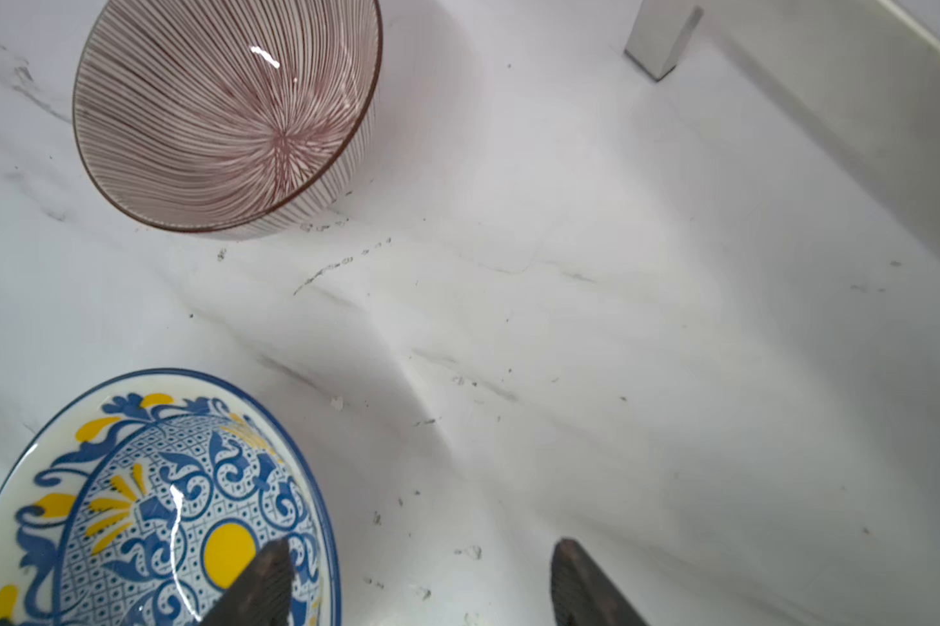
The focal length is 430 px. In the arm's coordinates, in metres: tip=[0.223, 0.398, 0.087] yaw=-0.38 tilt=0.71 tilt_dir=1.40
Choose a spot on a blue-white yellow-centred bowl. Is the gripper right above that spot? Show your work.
Blue-white yellow-centred bowl: pixel (134, 521)
Spot straight below the gripper: (444, 504)
Offset right in the image ≈ -0.118 m
Offset up in the image ≈ -0.006 m
Image right, in the arm's axes = (cos(yaw), sin(yaw)) = (cos(-0.38), sin(-0.38)) = (0.929, -0.371)
Image up, in the arm's axes = (-sin(yaw), cos(yaw)) = (0.371, 0.929)
Move = offset right × image right + offset up × image up = -0.118 × (0.929, -0.371) + (-0.006) × (0.371, 0.929) = (-0.112, 0.038) m
New position = tip + move = (0.223, 0.398) + (-0.112, 0.038) = (0.111, 0.436) m
Length of the move = √((-0.112)² + 0.038²) = 0.118 m
Lined up (within 0.02 m)? 0.118 ≥ 0.02, so no
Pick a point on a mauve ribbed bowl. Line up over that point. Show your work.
Mauve ribbed bowl: pixel (227, 87)
Spot straight below the gripper: (444, 504)
Offset right in the image ≈ -0.090 m
Offset up in the image ≈ 0.164 m
Image right, in the arm's axes = (cos(yaw), sin(yaw)) = (cos(-0.38), sin(-0.38)) = (0.929, -0.371)
Image up, in the arm's axes = (-sin(yaw), cos(yaw)) = (0.371, 0.929)
Move = offset right × image right + offset up × image up = -0.090 × (0.929, -0.371) + 0.164 × (0.371, 0.929) = (-0.023, 0.186) m
New position = tip + move = (0.223, 0.398) + (-0.023, 0.186) = (0.200, 0.584) m
Length of the move = √((-0.023)² + 0.186²) = 0.187 m
Lined up already (within 0.02 m)? 0.187 ≥ 0.02, so no
